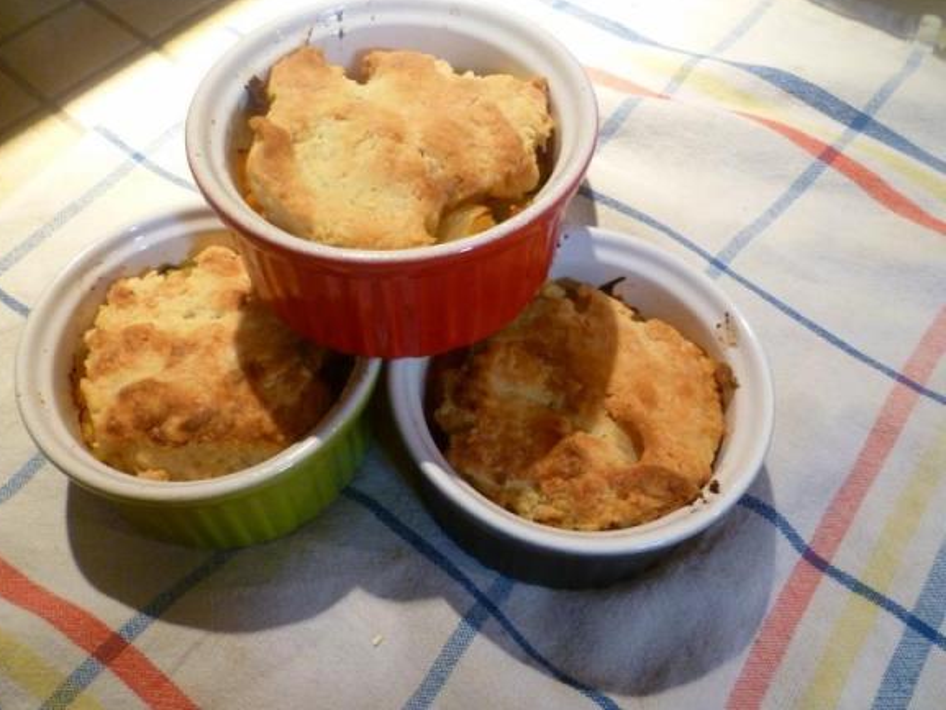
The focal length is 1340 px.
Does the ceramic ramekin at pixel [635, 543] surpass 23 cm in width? no
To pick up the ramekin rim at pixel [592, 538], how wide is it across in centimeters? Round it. 9
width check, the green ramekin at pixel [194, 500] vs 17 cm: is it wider no
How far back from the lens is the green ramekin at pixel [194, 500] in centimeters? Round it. 33
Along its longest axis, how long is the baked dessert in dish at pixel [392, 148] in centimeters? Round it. 7
